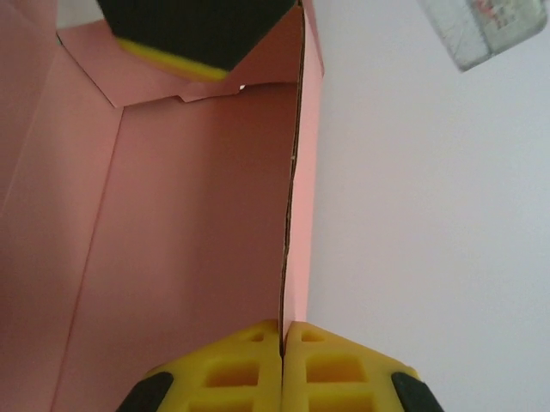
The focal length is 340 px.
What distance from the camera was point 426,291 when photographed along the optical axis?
0.585 meters

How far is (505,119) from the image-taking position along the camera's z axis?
0.491 metres

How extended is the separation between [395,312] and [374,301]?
4.1cm

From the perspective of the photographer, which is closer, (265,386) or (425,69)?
(265,386)

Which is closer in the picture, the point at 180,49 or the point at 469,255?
the point at 180,49

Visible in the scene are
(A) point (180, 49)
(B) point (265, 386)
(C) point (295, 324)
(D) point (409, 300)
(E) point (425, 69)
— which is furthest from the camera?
(D) point (409, 300)

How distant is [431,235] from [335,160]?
20.7cm

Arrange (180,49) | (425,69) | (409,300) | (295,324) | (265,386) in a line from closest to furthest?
(265,386) < (295,324) < (180,49) < (425,69) < (409,300)

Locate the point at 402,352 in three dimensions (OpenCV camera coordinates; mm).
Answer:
(236, 275, 624)

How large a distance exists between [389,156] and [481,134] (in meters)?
0.137

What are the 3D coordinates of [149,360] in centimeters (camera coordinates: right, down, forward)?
(-6.0, 7.4, 15.9)

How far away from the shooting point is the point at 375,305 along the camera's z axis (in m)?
0.625

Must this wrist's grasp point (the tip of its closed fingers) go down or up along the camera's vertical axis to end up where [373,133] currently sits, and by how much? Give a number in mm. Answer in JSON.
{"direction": "up", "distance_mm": 157}

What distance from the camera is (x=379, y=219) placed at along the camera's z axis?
58.9 cm

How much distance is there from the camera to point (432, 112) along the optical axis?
20.63 inches

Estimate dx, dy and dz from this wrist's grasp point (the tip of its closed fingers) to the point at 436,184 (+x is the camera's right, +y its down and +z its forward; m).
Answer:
(0.260, -0.069, 0.450)

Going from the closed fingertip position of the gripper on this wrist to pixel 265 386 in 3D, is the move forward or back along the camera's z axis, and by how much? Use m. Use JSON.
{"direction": "back", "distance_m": 0.034}

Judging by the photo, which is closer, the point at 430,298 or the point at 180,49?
the point at 180,49

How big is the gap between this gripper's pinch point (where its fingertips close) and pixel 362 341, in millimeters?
622

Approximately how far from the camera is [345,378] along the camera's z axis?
0.071 meters

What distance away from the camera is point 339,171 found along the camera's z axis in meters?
0.595

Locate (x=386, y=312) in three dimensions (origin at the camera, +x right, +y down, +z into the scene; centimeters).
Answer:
(20.4, 19.8, 62.0)

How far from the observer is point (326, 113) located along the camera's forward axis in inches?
22.83

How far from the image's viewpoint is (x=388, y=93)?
0.540 metres

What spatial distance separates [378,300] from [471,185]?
0.844 feet

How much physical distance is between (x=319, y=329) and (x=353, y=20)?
0.570 meters

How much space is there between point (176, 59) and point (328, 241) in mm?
551
